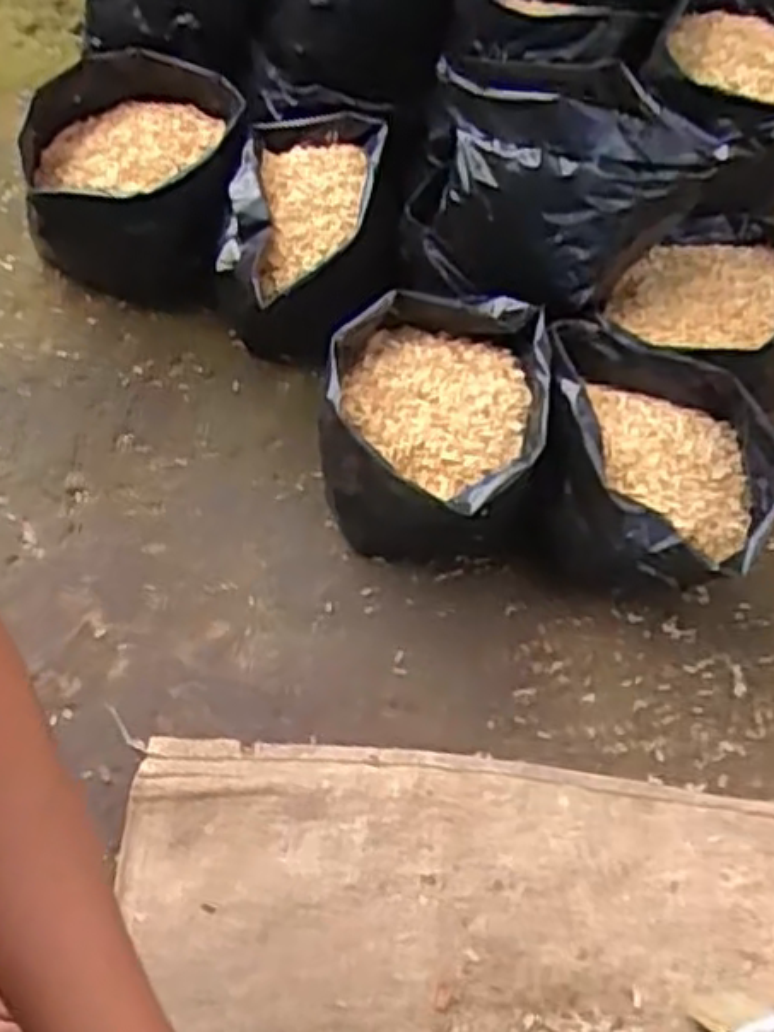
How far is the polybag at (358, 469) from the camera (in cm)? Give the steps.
Edges: (428, 293), (428, 561)
Physical size ≈ 18.4 cm
Size in pixels = 561 - 293 = 268 px
Focal length ≈ 1090 px
Depth = focal length * physical size / size in pixels = 1090 * 18.4 / 268 = 74.8 cm
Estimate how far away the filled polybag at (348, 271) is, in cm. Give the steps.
Edges: (310, 117), (310, 365)
Physical size ≈ 19.6 cm
Size in pixels = 365 - 117 = 248 px
Depth = focal length * physical size / size in pixels = 1090 * 19.6 / 248 = 86.1 cm
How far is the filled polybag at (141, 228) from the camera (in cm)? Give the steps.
Edges: (135, 49), (136, 304)
Physical size ≈ 20.7 cm
Size in pixels = sqrt((136 - 135)^2 + (304 - 49)^2) = 255 px
Depth = focal length * physical size / size in pixels = 1090 * 20.7 / 255 = 88.5 cm
